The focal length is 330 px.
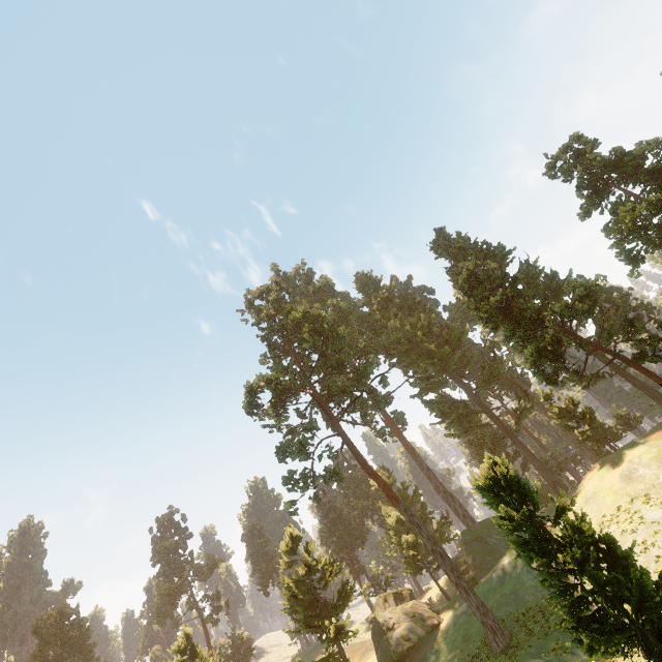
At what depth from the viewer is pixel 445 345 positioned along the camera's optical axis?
167 ft

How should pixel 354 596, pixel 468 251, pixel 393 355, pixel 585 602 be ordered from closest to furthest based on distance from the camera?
pixel 585 602 < pixel 354 596 < pixel 468 251 < pixel 393 355

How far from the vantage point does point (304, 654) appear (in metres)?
60.0

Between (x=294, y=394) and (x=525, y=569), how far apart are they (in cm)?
3052

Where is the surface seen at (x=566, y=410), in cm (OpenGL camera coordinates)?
(2735, -920, -3847)

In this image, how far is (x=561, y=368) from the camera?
27.6 metres

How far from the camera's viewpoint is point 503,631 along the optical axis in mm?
25969

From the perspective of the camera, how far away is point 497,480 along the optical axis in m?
13.0

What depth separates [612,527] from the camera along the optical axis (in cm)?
2711

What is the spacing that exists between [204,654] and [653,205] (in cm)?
5788

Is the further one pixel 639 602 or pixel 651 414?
pixel 651 414

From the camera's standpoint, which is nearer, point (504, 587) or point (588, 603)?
point (588, 603)

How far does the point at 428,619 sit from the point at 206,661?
24506 millimetres

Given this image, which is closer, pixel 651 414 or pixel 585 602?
pixel 585 602

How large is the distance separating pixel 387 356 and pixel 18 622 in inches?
4238

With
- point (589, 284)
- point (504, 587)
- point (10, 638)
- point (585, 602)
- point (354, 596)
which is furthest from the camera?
point (10, 638)

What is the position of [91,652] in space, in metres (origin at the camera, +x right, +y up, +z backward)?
(-38.52, -51.67, -53.25)

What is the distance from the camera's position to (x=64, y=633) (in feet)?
171

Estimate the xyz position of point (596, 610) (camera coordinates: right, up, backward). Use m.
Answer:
(8.59, -9.05, -10.71)

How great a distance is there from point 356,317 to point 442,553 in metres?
39.2

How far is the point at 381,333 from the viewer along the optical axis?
58781 millimetres

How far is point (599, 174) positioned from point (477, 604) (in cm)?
3605

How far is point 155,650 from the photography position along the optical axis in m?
72.9
